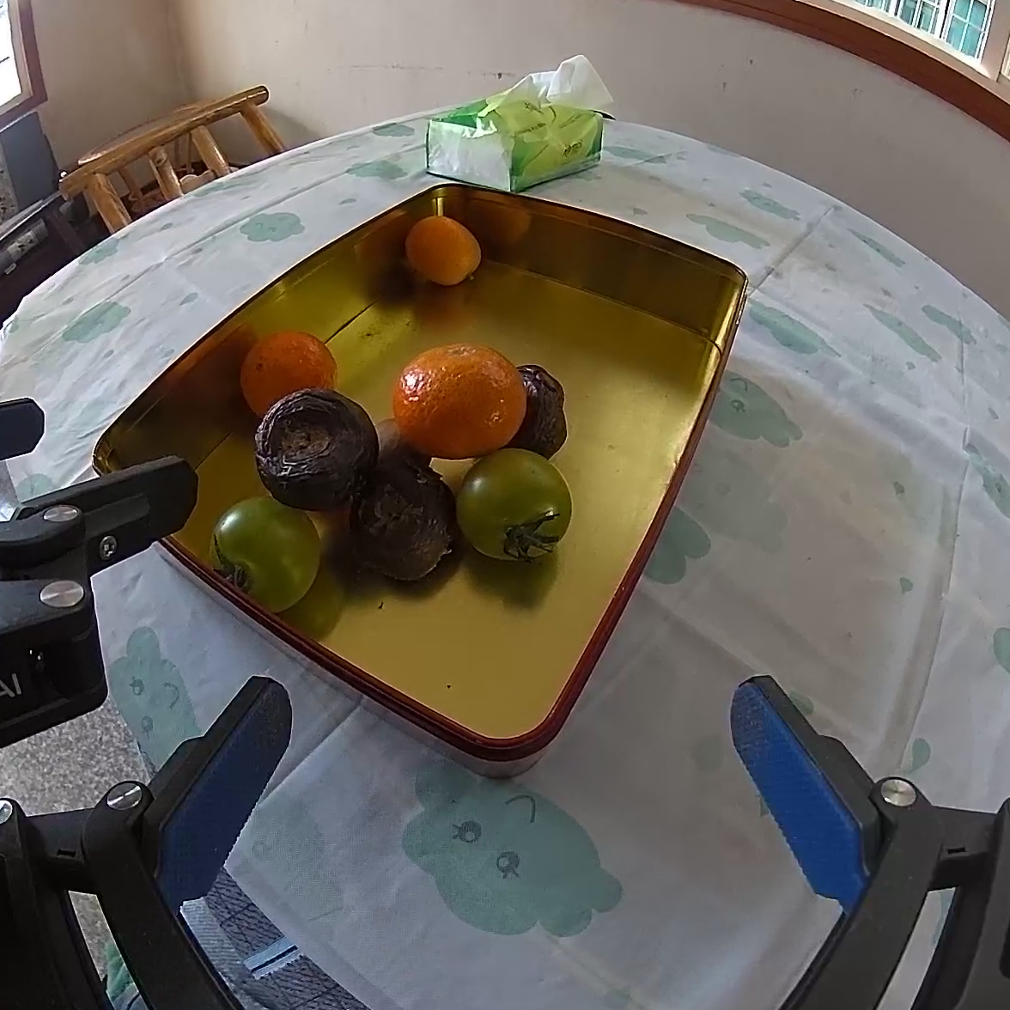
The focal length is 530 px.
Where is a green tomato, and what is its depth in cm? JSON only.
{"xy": [513, 497], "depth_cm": 15.6}
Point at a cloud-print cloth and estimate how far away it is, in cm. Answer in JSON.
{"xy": [909, 524], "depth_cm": 19.6}
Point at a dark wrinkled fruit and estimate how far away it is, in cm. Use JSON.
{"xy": [317, 443], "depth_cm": 14.7}
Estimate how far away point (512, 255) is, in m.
0.266
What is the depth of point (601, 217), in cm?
22.5
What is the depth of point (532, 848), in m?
0.129
